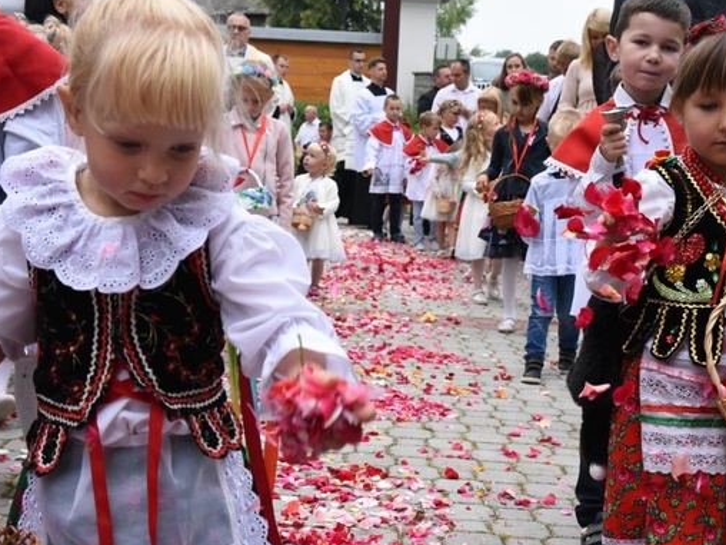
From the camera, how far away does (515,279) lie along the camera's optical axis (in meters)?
10.3

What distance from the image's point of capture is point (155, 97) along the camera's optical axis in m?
2.32

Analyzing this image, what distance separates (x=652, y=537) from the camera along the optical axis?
11.5 ft

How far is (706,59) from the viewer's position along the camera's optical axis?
353 centimetres

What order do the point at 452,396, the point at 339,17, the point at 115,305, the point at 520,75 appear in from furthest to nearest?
the point at 339,17, the point at 520,75, the point at 452,396, the point at 115,305

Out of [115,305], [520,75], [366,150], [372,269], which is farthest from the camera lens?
[366,150]

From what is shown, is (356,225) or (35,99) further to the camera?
(356,225)

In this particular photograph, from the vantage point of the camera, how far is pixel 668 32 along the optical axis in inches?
174

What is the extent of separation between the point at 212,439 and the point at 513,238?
733 cm

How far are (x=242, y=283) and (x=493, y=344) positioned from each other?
7.64 m

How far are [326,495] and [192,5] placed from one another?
3.27 m

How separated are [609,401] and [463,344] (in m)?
5.77

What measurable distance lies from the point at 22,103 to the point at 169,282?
1758 millimetres

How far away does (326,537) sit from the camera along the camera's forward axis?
16.0ft

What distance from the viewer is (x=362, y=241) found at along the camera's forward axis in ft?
60.1

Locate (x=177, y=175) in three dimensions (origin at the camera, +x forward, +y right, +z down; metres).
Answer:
(2.43, -0.35, -0.19)

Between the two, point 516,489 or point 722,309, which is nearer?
point 722,309

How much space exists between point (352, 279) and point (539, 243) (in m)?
5.38

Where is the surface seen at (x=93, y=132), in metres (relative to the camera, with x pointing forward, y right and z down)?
(2.44, -0.52, -0.27)

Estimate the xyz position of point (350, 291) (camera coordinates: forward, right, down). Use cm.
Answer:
(1257, -12, 19)

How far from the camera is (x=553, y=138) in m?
7.93

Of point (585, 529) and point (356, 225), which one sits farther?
point (356, 225)

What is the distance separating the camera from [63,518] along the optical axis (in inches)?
98.3
